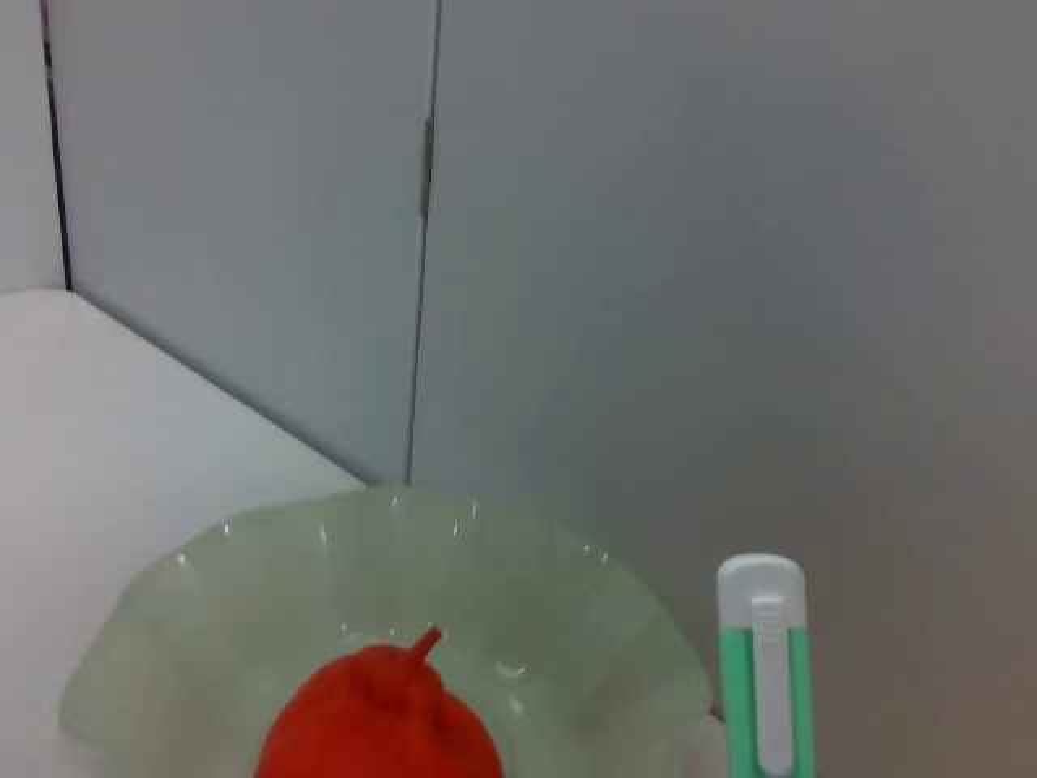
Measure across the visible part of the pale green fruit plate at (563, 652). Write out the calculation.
Physical span: about 21.4 cm
Edges: (101, 632), (679, 632)
Span in pixels = 679 - 101 = 578 px
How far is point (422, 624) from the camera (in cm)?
44.2
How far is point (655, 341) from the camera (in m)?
0.407
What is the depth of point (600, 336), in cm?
42.7
